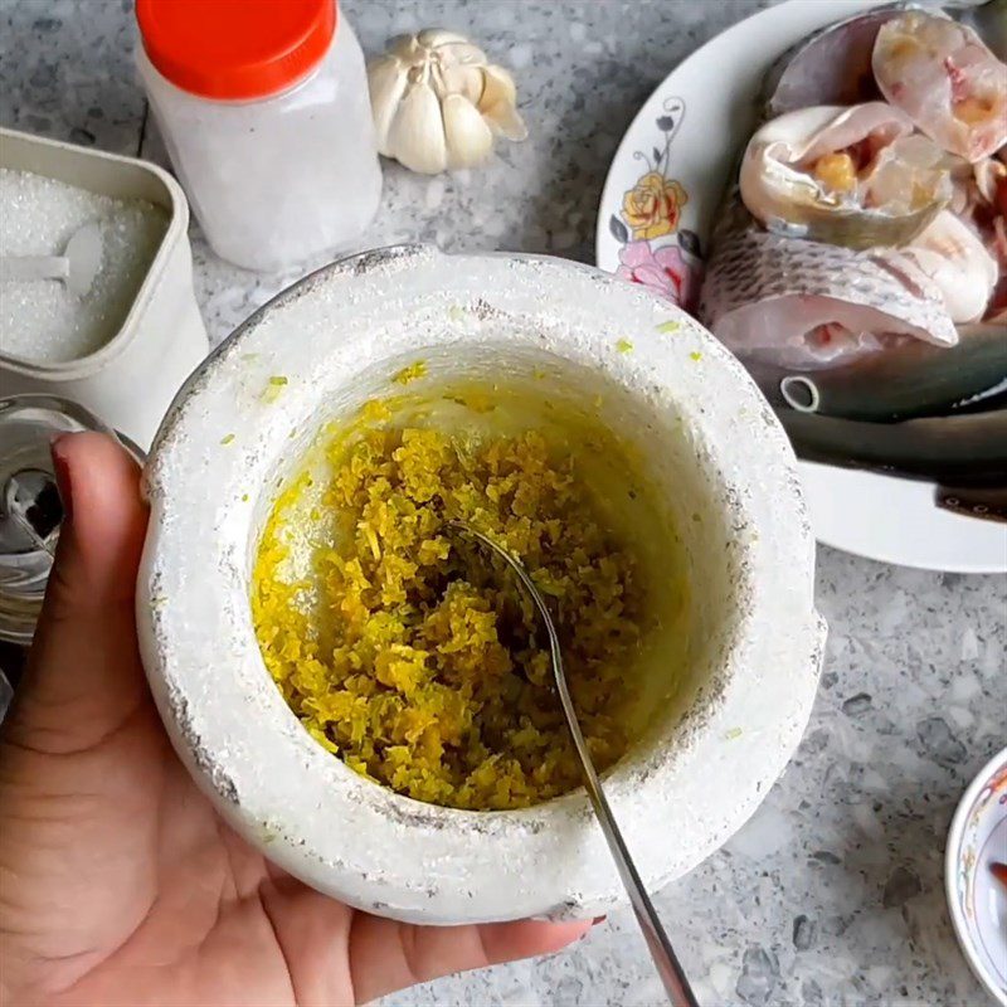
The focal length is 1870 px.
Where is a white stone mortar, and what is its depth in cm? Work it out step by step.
Position in the image: (681, 453)
Edges: (168, 423), (797, 740)
Apparent size = √((797 - 168)² + (740 - 423)²) = 704 px
Real size ≈ 14.9 cm
Depth = focal length · real size / apparent size = 1870 · 14.9 / 704 = 39.6 cm
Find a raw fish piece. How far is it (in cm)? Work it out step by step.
Position in the image: (808, 300)
Edges: (708, 277), (957, 332)
Apparent size = √((957 - 708)² + (332 - 277)²) = 255 px
Real size ≈ 7.4 cm
Depth = focal length · real size / apparent size = 1870 · 7.4 / 255 = 54.3 cm
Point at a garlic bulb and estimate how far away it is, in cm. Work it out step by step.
Position in the image: (441, 102)
Edges: (368, 73), (526, 135)
Apparent size = √((526 - 368)² + (135 - 73)²) = 170 px
Real size ≈ 5.1 cm
Depth = focal length · real size / apparent size = 1870 · 5.1 / 170 = 56.1 cm
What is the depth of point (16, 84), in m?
0.591
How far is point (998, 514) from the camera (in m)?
0.532
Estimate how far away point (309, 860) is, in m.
0.379
